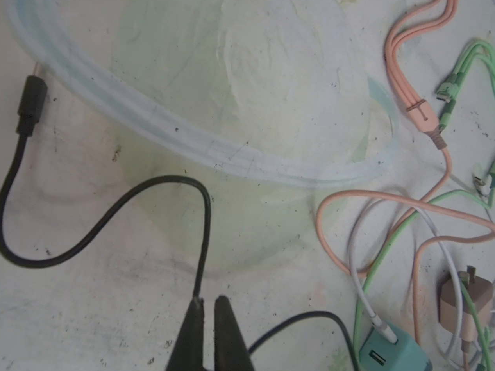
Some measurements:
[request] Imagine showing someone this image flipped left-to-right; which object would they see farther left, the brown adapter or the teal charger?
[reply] the brown adapter
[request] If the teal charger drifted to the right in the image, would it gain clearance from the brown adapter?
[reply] no
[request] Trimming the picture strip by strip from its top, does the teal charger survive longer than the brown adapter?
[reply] yes
